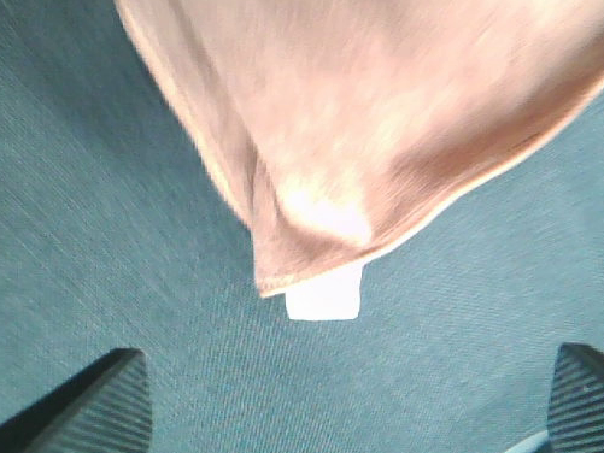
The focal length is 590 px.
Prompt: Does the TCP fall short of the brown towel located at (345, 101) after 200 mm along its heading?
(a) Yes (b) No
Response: b

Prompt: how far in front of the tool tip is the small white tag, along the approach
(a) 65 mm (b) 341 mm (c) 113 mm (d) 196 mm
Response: c

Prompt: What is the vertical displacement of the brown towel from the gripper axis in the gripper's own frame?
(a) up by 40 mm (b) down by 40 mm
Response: a

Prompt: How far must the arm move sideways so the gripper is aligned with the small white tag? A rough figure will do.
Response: Left by 8 mm

